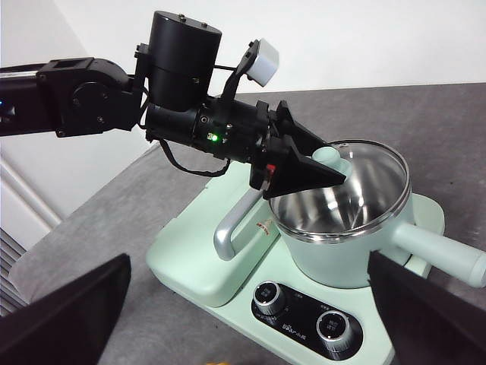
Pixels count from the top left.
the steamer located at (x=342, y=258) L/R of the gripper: right
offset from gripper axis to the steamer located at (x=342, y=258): 3.8 inches to the right, 5.1 inches down
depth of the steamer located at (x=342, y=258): 13.8 inches
